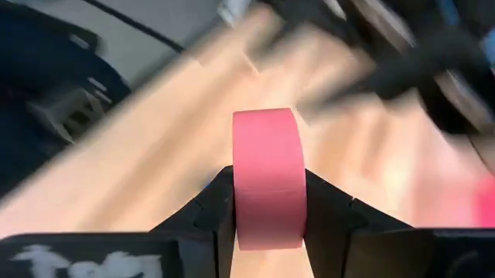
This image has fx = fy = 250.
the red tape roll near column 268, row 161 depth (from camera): 8.6 cm
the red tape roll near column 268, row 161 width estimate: 2.4 cm
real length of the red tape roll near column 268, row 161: 5.3 cm
